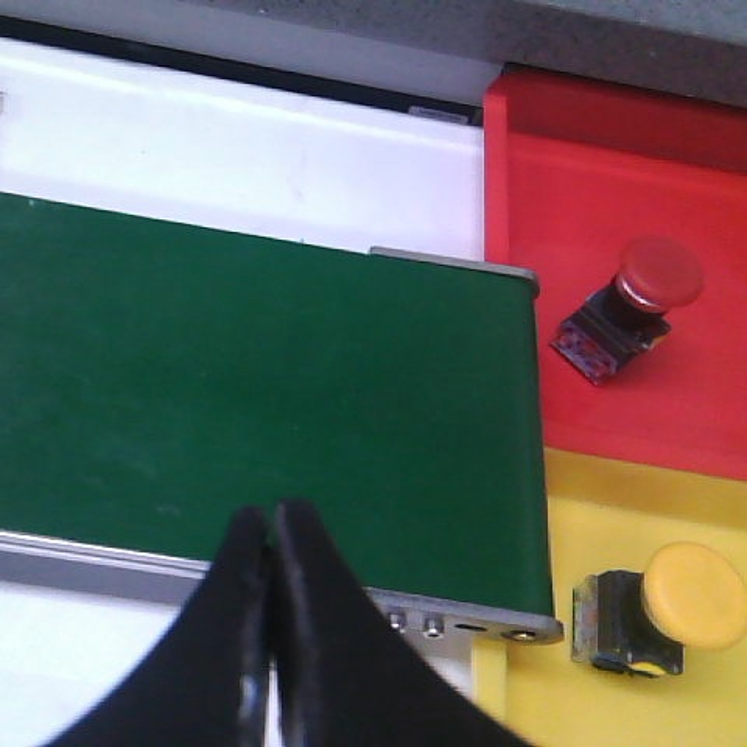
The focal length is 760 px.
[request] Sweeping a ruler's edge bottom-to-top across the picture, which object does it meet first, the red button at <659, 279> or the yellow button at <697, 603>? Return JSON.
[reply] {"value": "the yellow button"}
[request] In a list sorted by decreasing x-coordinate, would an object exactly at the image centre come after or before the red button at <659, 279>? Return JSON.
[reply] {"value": "after"}
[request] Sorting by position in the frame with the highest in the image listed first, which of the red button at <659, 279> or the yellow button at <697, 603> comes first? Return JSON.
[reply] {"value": "the red button"}
